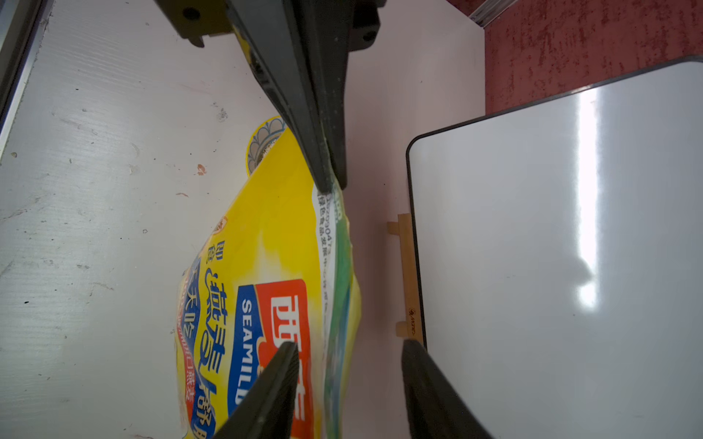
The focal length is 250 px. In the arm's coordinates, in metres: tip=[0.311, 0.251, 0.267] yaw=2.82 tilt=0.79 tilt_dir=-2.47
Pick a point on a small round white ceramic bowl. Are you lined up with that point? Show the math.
Small round white ceramic bowl: pixel (261, 141)
Where the gripper would land if lowered straight down: (338, 348)
Error right in the picture ~ -0.006 m
Error up in the picture ~ 0.173 m
Picture right, in the arm's axes = (cos(yaw), sin(yaw)) = (cos(2.82), sin(2.82)) = (-0.949, 0.316)
Picture up, in the arm's axes = (-sin(yaw), cos(yaw)) = (-0.316, -0.949)
Move = error right * picture right + error up * picture up = -0.006 * (-0.949, 0.316) + 0.173 * (-0.316, -0.949) = (-0.049, -0.166) m
Target = tip + move = (0.311, 0.251) + (-0.049, -0.166) = (0.262, 0.085) m
Length of the move = sqrt((-0.049)**2 + (-0.166)**2) = 0.173 m
Lined up (within 0.02 m)? 0.173 >= 0.02, so no
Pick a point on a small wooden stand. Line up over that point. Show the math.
Small wooden stand: pixel (406, 274)
Where the gripper would land if lowered straight down: (338, 348)
Error right in the picture ~ 0.207 m
Error up in the picture ~ 0.017 m
Picture right, in the arm's axes = (cos(yaw), sin(yaw)) = (cos(2.82), sin(2.82)) = (-0.949, 0.316)
Picture up, in the arm's axes = (-sin(yaw), cos(yaw)) = (-0.316, -0.949)
Move = error right * picture right + error up * picture up = 0.207 * (-0.949, 0.316) + 0.017 * (-0.316, -0.949) = (-0.202, 0.049) m
Target = tip + move = (0.311, 0.251) + (-0.202, 0.049) = (0.109, 0.300) m
Length of the move = sqrt((-0.202)**2 + 0.049**2) = 0.208 m
Lined up before moving (within 0.02 m)? 0.208 >= 0.02, so no
